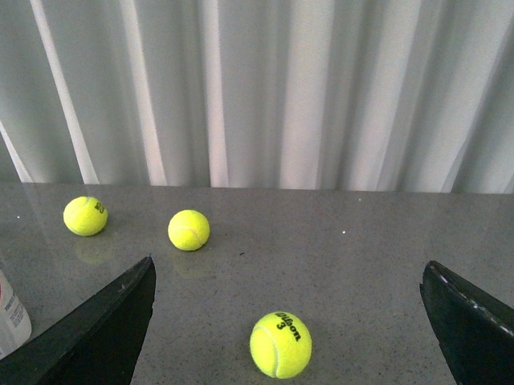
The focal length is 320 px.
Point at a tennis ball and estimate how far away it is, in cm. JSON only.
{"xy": [280, 344], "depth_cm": 32.4}
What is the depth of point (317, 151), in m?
0.69
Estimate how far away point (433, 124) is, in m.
0.67
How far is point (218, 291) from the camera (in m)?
0.46
